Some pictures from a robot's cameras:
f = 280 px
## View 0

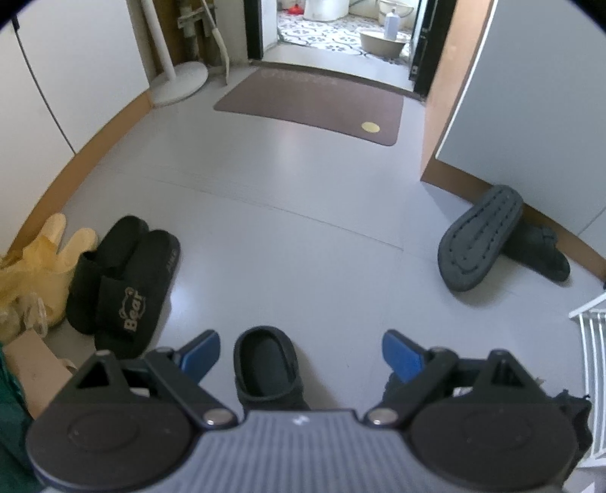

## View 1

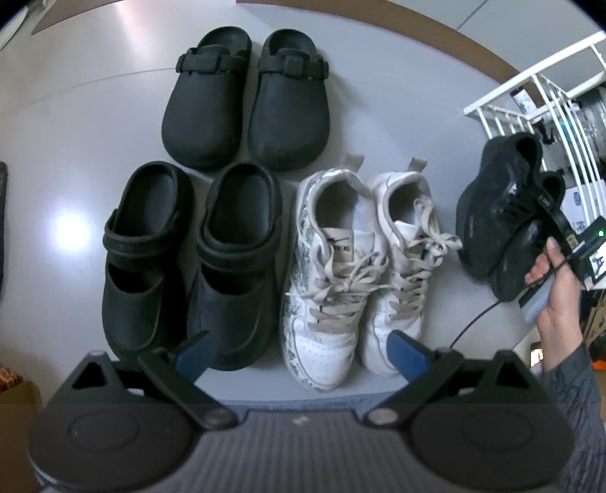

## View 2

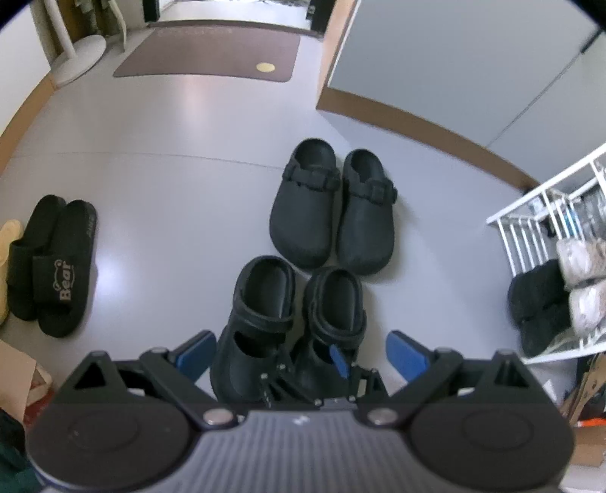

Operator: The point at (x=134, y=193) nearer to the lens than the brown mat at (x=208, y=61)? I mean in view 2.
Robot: Yes.
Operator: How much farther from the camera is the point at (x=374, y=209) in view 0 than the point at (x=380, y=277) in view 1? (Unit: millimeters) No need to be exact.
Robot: 295 mm.
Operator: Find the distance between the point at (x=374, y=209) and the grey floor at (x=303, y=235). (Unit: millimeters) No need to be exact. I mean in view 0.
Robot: 172 mm.
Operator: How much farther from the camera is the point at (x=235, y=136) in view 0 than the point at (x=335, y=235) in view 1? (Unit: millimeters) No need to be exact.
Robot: 394 mm.
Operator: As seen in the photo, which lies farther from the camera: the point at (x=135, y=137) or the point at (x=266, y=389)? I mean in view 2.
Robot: The point at (x=135, y=137).
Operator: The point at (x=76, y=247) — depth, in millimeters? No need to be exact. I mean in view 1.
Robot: 314 mm.
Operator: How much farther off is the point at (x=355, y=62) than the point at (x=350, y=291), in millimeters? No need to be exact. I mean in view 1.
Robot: 127 mm.
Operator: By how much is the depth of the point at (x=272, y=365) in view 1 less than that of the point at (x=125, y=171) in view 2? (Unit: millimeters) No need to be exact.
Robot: 124 mm.
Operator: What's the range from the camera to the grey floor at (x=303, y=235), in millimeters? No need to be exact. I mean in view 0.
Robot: 549 mm.
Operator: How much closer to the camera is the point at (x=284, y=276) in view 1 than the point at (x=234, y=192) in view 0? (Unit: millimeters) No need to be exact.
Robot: 236 mm.
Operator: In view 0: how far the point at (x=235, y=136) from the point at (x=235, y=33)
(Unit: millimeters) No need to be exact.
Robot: 589 mm.
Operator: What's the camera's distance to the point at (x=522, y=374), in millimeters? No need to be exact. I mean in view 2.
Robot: 69 mm.
